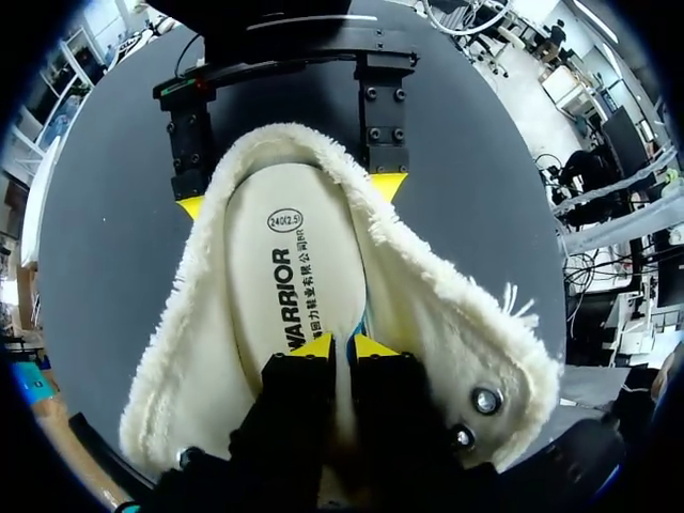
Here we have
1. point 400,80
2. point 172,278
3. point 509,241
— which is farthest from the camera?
point 509,241

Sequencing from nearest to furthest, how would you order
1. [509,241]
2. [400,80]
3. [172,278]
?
[400,80] → [172,278] → [509,241]

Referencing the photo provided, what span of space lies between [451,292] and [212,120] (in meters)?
0.193

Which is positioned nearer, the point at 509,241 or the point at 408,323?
the point at 408,323

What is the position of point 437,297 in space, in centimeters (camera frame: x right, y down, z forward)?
(2.8, 1.4, 6.3)

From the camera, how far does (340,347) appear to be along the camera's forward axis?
0.106 meters

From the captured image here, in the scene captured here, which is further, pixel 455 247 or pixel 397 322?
pixel 455 247

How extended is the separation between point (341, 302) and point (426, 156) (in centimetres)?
12.1

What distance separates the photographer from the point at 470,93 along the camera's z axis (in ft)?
0.577

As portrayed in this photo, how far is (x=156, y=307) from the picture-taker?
10.9 centimetres

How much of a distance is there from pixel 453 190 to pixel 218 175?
0.149 m

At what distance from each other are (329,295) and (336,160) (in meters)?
0.063

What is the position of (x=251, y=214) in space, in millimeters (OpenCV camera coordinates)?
(-48, -19, 110)

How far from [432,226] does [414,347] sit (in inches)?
3.42

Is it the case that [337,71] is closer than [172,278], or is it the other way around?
[172,278]

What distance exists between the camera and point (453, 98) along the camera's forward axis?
16.8 cm

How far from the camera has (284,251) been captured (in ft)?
0.359

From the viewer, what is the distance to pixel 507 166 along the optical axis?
162 millimetres

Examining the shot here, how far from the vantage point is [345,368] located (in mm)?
104

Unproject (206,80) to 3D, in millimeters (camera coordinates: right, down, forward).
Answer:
(-70, -87, 74)

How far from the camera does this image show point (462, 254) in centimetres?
13.9

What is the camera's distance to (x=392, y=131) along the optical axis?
0.314 feet

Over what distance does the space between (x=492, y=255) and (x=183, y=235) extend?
216 millimetres
